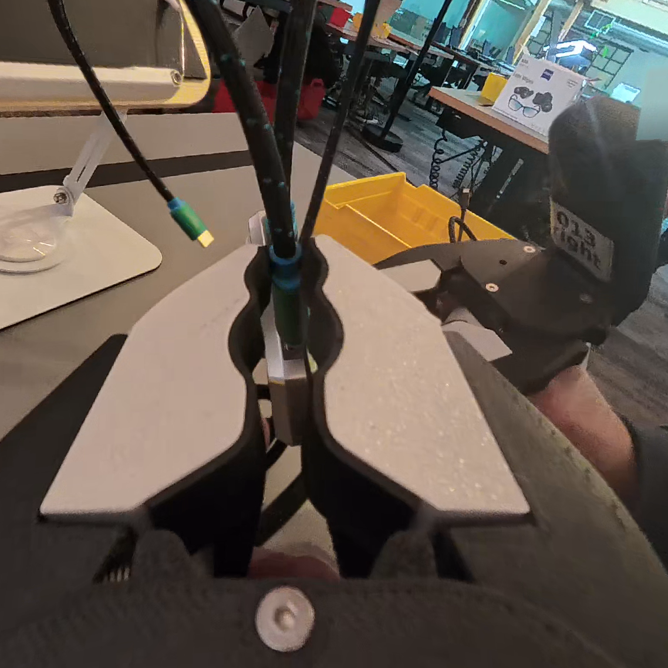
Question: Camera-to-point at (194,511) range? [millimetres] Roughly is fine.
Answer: About 68mm.

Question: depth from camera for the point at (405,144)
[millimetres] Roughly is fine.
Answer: About 4248mm.

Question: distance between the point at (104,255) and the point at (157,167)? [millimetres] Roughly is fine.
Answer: About 242mm.

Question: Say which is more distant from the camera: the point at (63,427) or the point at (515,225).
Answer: The point at (515,225).

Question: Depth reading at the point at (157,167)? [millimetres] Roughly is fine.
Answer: About 614mm.

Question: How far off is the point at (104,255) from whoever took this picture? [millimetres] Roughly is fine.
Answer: About 431mm.

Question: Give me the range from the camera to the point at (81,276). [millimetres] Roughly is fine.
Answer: About 398mm.

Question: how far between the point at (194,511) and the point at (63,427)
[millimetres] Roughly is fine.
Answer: About 25mm.

